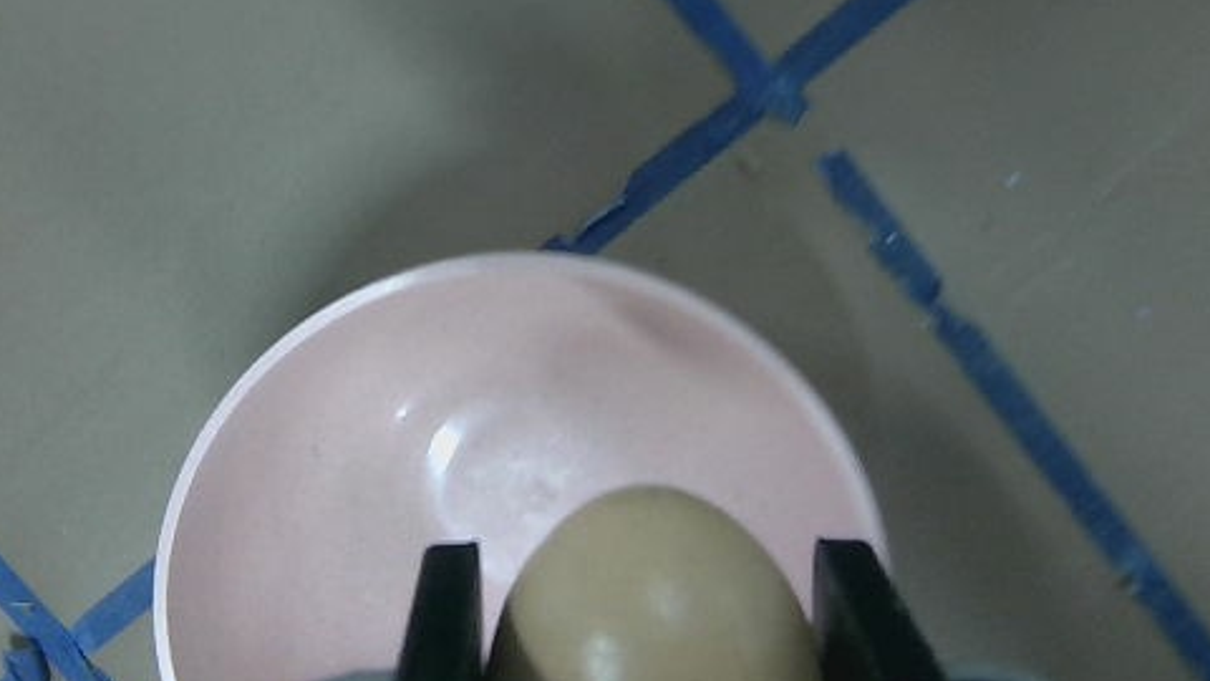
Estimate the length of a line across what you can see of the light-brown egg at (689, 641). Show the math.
Physical size ≈ 4.1 cm
Edge pixels: (495, 641), (812, 641)
Size in the image = 812 - 495 = 317 px
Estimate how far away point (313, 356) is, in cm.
26.6
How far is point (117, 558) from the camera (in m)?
0.326
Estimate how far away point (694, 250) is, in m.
0.312
